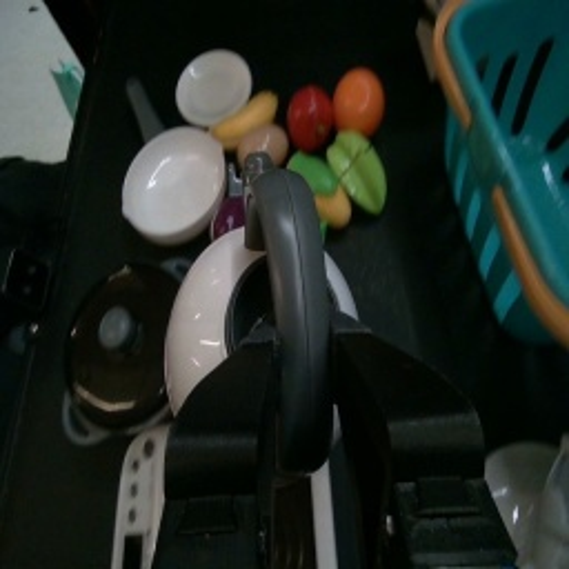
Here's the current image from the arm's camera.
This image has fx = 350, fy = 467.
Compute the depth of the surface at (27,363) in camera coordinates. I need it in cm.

Roughly 35.1 cm.

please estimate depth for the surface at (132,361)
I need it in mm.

Looks like 274 mm.

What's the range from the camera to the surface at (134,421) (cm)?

Roughly 26.5 cm from the viewpoint.

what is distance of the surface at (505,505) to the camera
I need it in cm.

Approximately 26.0 cm.

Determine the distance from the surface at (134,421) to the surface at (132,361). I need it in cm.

I'd say 3.5 cm.

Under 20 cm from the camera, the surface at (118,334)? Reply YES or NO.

NO

